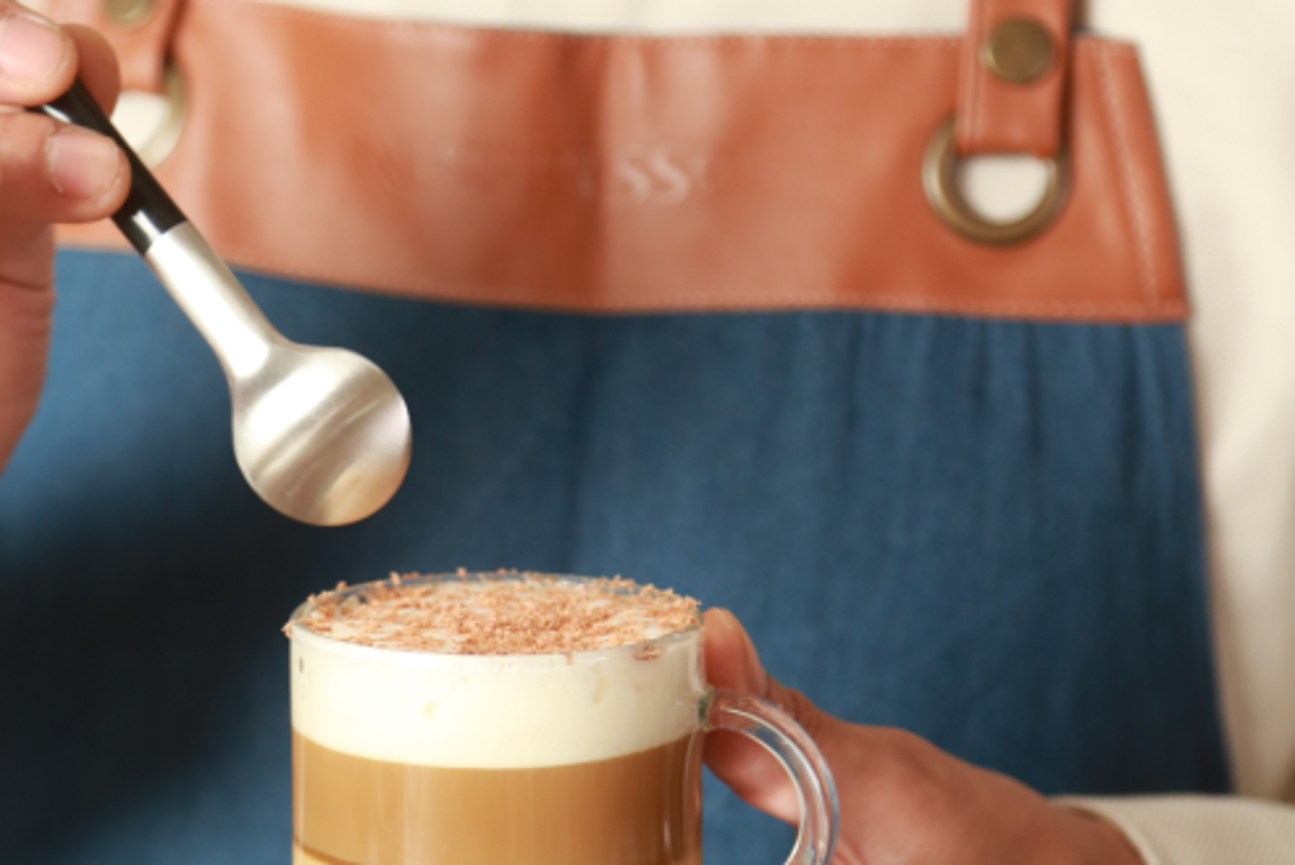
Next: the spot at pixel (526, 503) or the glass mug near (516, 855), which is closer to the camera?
glass mug near (516, 855)
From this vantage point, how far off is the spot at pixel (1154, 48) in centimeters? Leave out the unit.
58.8
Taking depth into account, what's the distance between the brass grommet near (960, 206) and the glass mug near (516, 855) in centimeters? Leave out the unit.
21.9
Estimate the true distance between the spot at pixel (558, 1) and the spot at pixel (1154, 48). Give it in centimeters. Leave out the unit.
14.5
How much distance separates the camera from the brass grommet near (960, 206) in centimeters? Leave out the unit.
59.0
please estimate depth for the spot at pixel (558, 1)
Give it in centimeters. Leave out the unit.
60.6
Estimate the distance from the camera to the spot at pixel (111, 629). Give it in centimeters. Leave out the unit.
63.0
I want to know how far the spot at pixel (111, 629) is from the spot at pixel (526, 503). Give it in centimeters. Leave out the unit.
11.3
